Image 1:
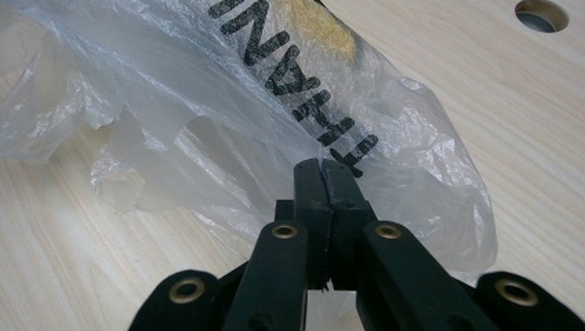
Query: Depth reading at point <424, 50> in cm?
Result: 27.9 cm.
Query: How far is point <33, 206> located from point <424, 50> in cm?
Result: 35.4 cm.
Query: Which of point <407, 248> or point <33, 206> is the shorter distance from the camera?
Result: Point <407, 248>.
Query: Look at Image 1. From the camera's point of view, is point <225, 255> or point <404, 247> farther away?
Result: Point <225, 255>.
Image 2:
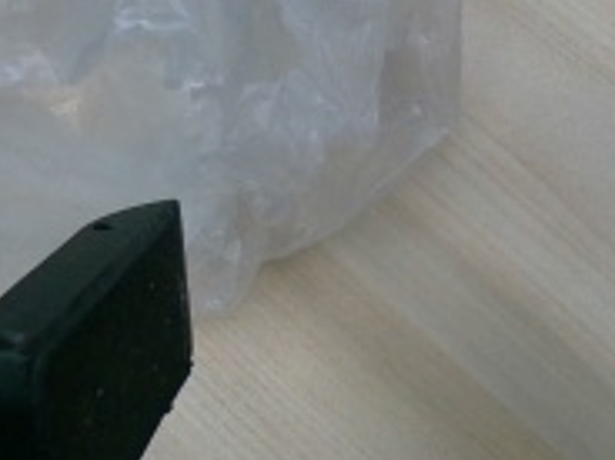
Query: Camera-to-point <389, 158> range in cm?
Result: 17.7 cm.
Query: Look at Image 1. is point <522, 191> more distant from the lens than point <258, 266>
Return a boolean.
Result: True
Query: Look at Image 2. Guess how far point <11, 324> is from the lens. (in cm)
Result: 7.2 cm.
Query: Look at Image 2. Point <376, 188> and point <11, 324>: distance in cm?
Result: 11.7 cm.
